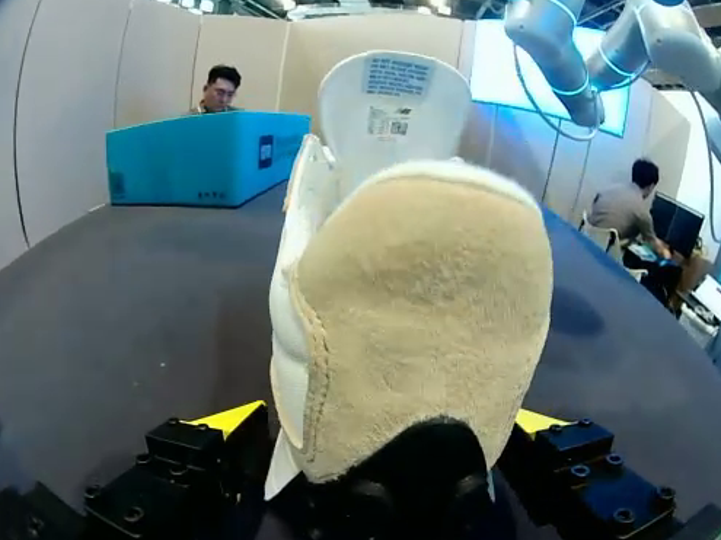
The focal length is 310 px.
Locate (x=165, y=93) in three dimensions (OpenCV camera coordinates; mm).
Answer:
(-1425, -1293, 1625)

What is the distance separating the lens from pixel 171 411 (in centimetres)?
12.5

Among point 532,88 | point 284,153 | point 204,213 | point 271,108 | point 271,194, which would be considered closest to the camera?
point 204,213

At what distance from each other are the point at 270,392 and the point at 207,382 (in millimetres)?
37

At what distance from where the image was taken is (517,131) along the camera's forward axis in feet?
5.858

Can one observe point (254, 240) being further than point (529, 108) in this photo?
No

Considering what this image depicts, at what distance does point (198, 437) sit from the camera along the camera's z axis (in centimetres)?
6.3

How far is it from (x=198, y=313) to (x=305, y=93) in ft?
8.715

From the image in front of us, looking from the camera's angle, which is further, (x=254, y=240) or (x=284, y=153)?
(x=284, y=153)

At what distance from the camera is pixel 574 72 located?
0.368m

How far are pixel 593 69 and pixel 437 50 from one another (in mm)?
1871

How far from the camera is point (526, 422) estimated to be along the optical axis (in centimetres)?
7.6

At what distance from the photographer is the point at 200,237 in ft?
1.044

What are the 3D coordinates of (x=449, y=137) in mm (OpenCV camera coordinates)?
(48, -75, 157)

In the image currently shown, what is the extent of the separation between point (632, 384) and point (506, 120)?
2137 millimetres

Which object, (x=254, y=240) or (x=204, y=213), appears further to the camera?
(x=204, y=213)

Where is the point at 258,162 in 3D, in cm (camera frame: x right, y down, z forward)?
(-16.5, -17.4, 45.6)

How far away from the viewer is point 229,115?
1.160 ft

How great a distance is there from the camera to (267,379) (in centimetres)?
15.6

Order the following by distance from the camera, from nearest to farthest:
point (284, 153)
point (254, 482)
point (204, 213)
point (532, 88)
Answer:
point (254, 482) → point (204, 213) → point (284, 153) → point (532, 88)

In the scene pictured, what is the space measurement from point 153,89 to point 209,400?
234.3cm

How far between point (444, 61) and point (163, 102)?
2075 millimetres

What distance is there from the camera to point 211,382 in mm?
148
